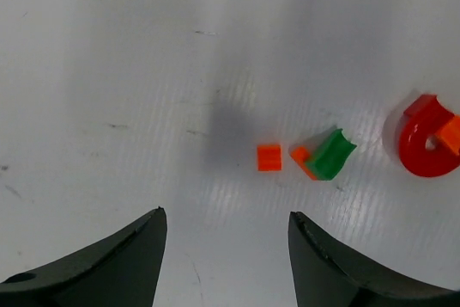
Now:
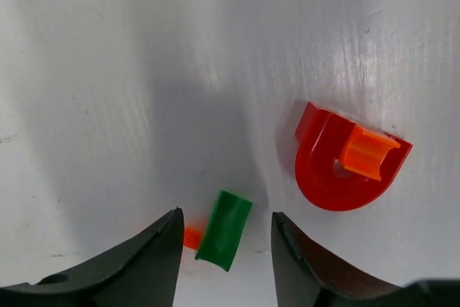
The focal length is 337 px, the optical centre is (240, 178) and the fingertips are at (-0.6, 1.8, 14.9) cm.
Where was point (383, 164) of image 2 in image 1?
out of view
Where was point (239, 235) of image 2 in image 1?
[342, 162]
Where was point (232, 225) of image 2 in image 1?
[339, 154]
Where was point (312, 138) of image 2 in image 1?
[422, 116]
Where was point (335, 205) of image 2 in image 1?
[423, 172]
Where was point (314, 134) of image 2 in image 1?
[424, 114]
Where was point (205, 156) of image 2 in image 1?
[338, 100]
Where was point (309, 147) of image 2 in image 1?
[414, 125]
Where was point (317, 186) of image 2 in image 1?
[412, 156]
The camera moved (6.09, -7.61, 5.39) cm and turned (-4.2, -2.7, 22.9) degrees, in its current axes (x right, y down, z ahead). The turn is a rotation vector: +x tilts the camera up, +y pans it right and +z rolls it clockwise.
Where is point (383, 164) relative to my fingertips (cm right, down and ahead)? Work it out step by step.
Match in image 1: out of view, so can't triangulate
Estimated depth ≈ 14.4 cm
Right of the camera = (x − centre x) × depth ÷ focal length = (383 − 240) × 14.4 ÷ 337 = 6.1 cm
Down from the camera = (y − centre y) × depth ÷ focal length = (164 − 178) × 14.4 ÷ 337 = -0.6 cm
Offset = (right, down, depth) − fingertips = (6.1, -0.6, 14.4) − (-0.6, 1.8, 14.9) = (6.7, -2.4, -0.5) cm
Between the fingers? no
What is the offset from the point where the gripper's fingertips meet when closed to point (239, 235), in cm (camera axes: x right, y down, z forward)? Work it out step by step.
Match in image 1: (342, 162)
Lens distortion: small
With the camera's turn undone = (342, 162) rotated by (4.2, 2.7, -22.9) degrees = (341, 95)
Parallax in y = 95 − 235 = -140 px
Pixels from centre = 95 − 178 = -83 px
Depth = (focal length × move down − pixels from centre × move ahead) ÷ parallax = (337 × (-7.61) − (-83) × 5.39) ÷ (-140) = (-2564.57 − (-447.37)) ÷ (-140) = -2117.2 ÷ (-140) = 15.1 cm
Right of the camera = (x − centre x) × depth ÷ focal length = (239 − 240) × 15.1 ÷ 337 = 0.0 cm
Down from the camera = (y − centre y) × depth ÷ focal length = (235 − 178) × 15.1 ÷ 337 = 2.6 cm
Offset = (right, down, depth) − fingertips = (0.0, 2.6, 15.1) − (-0.6, 1.8, 14.9) = (0.6, 0.8, 0.2) cm
Between the fingers? yes
